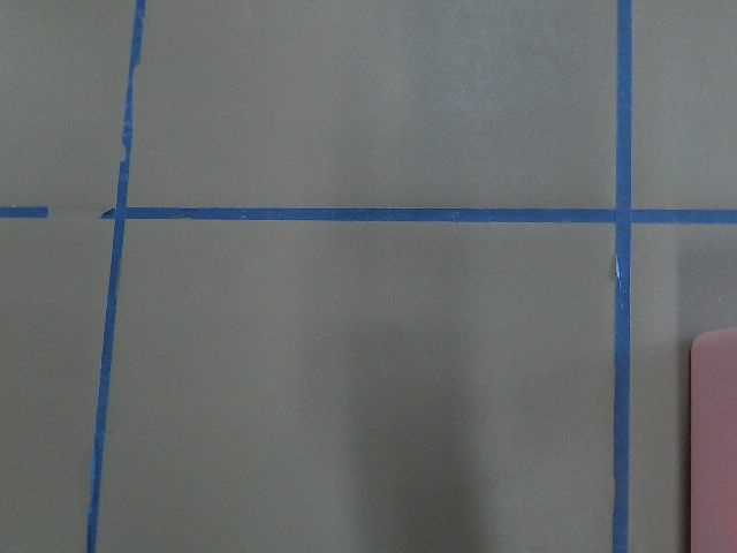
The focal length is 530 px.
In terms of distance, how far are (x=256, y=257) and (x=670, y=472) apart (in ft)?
1.091

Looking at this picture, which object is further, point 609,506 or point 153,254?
point 153,254

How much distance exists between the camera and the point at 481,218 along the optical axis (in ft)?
1.289

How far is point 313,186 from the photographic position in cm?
42.1

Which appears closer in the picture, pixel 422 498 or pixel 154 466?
pixel 422 498

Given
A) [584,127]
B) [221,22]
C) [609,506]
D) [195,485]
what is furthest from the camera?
[221,22]

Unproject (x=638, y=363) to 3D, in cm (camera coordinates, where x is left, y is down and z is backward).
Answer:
(-18.3, 6.1, -36.4)

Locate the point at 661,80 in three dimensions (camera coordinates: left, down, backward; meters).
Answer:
(-0.208, -0.139, -0.378)

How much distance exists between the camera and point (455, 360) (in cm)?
38.7

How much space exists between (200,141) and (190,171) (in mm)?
26

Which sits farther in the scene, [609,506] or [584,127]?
[584,127]

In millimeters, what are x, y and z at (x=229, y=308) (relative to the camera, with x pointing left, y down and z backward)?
(112, 27, -424)

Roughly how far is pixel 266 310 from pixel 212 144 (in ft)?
0.480

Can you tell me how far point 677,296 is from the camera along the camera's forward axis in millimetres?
363

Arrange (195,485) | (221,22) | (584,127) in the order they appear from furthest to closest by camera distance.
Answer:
(221,22)
(195,485)
(584,127)

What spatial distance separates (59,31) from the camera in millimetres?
480

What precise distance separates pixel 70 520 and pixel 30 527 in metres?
0.039

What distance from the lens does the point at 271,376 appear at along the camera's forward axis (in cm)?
41.2

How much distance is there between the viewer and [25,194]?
0.471 m

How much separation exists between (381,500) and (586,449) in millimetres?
148

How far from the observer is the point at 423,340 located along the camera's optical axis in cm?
39.2

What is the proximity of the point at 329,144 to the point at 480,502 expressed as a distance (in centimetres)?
28.9

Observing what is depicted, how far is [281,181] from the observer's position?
0.426 meters
